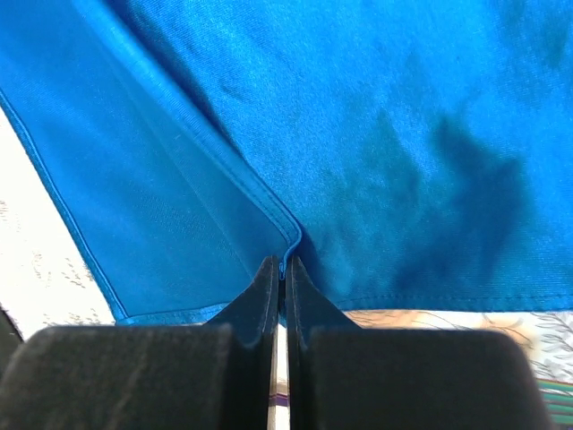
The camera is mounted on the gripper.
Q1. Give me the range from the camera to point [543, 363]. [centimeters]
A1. Its depth is about 14.0 centimeters.

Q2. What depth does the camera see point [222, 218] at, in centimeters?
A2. Its depth is about 15.4 centimeters.

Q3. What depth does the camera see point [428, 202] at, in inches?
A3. Its depth is about 5.0 inches.

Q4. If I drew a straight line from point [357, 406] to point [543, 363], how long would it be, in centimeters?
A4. Close to 15.4 centimeters.

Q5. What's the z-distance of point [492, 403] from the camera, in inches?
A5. Looks like 1.1 inches.

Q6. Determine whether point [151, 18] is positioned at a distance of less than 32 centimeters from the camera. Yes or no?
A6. Yes.

